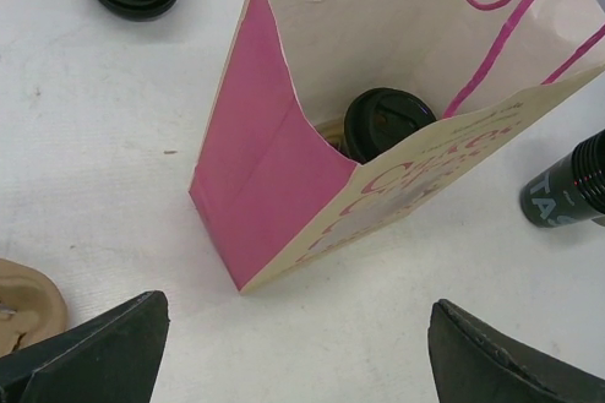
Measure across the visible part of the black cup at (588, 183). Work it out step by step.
Real size ≈ 7.6 cm
Opposite edges: (576, 147), (600, 215)
Size in the image = √((600 − 576)² + (215 − 147)²) = 72 px
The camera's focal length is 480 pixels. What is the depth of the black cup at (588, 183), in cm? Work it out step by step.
Depth = focal length × real size ÷ size in the image = 480 × 7.6 ÷ 72 = 50.7 cm
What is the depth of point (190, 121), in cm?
46.8
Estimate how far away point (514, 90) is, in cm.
34.7
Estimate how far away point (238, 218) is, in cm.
35.3
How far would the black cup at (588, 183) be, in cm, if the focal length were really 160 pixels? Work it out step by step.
Depth = focal length × real size ÷ size in the image = 160 × 7.6 ÷ 72 = 16.9 cm
